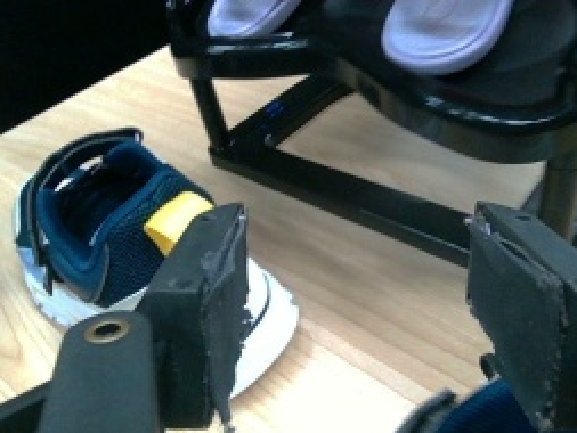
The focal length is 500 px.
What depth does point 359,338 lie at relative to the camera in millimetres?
248

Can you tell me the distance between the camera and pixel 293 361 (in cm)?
24.7

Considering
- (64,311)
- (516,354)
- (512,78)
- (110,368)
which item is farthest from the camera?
(64,311)

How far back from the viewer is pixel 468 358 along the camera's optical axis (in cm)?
22.7

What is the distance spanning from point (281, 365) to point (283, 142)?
20.2 cm

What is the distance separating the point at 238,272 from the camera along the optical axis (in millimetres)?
90

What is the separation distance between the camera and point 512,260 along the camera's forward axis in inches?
3.20

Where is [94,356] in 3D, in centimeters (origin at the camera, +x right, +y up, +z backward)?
(-2.4, -1.8, -6.4)

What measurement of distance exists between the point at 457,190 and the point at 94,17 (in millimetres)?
928

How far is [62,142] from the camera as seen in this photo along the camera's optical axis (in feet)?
1.564

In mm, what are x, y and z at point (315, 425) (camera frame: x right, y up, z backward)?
(12, -93, -220)

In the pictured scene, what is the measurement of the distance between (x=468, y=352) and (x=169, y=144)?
11.98 inches

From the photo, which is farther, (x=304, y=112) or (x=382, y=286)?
(x=304, y=112)

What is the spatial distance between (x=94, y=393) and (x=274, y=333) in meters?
0.192

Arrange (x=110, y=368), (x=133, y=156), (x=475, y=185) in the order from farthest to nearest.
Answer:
(x=475, y=185)
(x=133, y=156)
(x=110, y=368)

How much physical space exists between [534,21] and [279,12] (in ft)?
0.445

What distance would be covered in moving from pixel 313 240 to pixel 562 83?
169 millimetres

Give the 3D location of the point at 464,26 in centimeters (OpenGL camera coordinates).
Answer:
(7.5, 8.2, -20.7)

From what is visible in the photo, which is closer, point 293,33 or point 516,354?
point 516,354

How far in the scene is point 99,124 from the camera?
0.492m

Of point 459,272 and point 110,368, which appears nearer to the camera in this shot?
point 110,368

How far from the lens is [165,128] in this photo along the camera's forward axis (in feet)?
1.500

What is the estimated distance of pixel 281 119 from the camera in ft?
1.322
